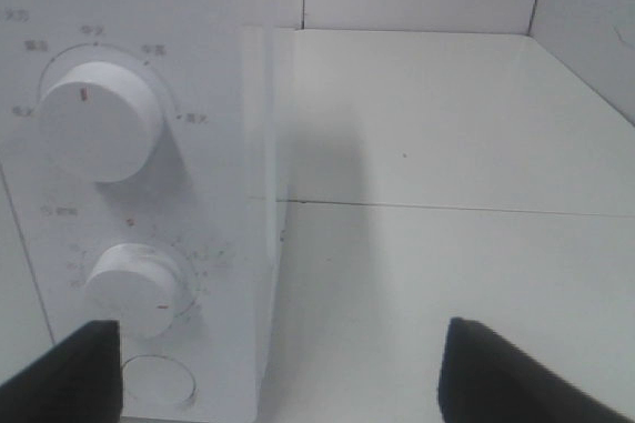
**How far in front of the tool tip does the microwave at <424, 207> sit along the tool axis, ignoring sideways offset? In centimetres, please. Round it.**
Counting only the direction the gripper points, the microwave at <424, 207> is ahead of the jaw tips by 36 cm.

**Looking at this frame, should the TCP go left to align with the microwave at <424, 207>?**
No

